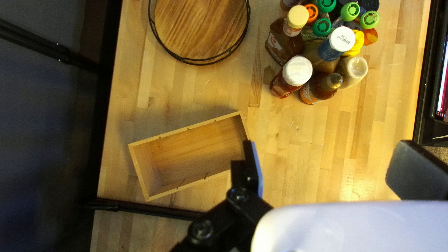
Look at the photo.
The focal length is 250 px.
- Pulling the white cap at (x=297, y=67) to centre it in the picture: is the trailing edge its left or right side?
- Right
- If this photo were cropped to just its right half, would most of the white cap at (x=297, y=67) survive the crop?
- Yes
